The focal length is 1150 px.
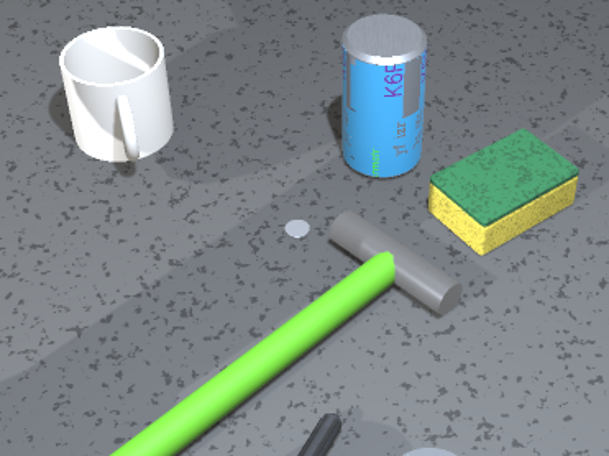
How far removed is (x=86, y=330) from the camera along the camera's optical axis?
833mm

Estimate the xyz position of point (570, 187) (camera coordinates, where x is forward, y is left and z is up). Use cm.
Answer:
(89.2, -21.0, 3.2)

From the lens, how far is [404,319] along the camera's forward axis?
830 mm

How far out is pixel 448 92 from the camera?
1.020 metres

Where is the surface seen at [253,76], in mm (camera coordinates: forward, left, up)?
(1043, 46, 138)

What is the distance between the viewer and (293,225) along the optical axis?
2.953 feet

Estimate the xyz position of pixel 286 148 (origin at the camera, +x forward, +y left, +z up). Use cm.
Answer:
(97.0, 1.5, 6.7)

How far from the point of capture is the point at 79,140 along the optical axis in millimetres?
968

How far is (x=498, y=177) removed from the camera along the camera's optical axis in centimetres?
88.1

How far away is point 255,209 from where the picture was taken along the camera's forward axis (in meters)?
0.918

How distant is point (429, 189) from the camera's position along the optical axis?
894mm

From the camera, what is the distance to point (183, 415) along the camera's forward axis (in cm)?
74.6
